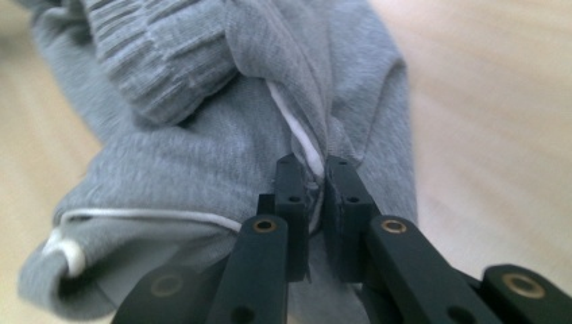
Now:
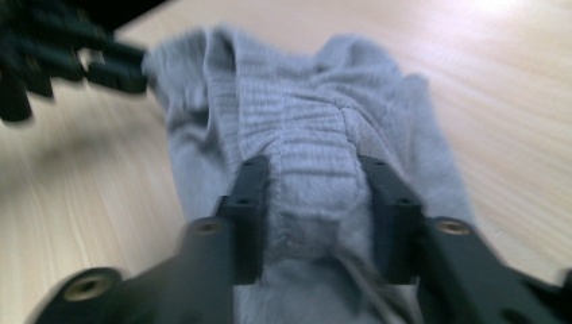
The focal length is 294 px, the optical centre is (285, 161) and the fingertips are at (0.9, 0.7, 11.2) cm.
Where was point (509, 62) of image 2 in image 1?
out of view
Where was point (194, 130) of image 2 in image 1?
[56, 9]
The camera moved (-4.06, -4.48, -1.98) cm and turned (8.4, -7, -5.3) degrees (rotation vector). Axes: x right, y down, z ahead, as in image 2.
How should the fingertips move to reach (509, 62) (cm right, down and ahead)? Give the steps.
Match in image 1: out of view, so can't triangulate
Estimated depth ≈ 21.5 cm
Right of the camera ≈ 16.6 cm
Down from the camera ≈ -7.3 cm
Offset = (right, down, depth) - fingertips = (16.6, -7.3, 21.5) - (0.9, 0.7, 11.2) = (15.7, -8.0, 10.3) cm
Between the fingers? no
